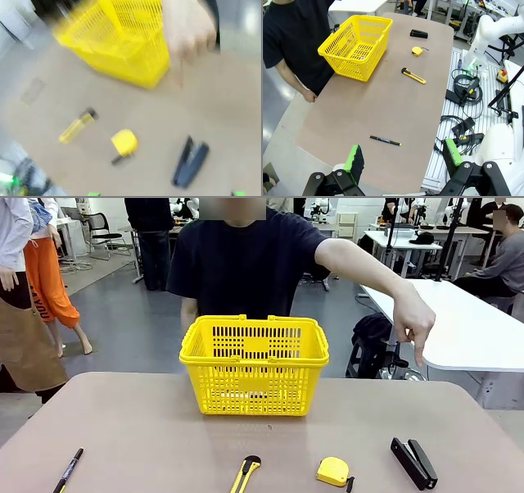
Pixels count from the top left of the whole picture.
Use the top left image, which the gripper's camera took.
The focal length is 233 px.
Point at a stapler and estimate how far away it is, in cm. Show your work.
Pixel: (189, 161)
Endpoints: (179, 160), (199, 168)
Span in the image = √((199 − 179)² + (168 − 160)²) = 22 px
Real span ≈ 4.9 cm
Distance from the camera = focal length × real span ÷ span in the image = 233 × 4.9 ÷ 22 = 51.9 cm
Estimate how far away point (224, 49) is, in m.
1.865
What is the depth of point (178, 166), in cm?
50.9
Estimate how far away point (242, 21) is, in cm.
197.9
